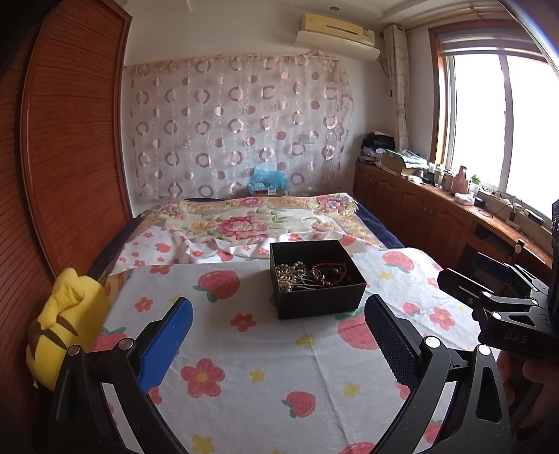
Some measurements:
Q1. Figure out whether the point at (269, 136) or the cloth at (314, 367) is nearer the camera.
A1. the cloth at (314, 367)

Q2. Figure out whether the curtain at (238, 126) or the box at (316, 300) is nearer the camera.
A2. the box

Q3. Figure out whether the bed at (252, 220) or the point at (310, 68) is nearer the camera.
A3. the bed at (252, 220)

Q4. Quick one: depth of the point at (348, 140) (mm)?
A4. 2049mm

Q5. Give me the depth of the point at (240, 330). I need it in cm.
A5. 27.7cm

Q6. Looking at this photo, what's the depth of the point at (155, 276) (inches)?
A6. 14.2in

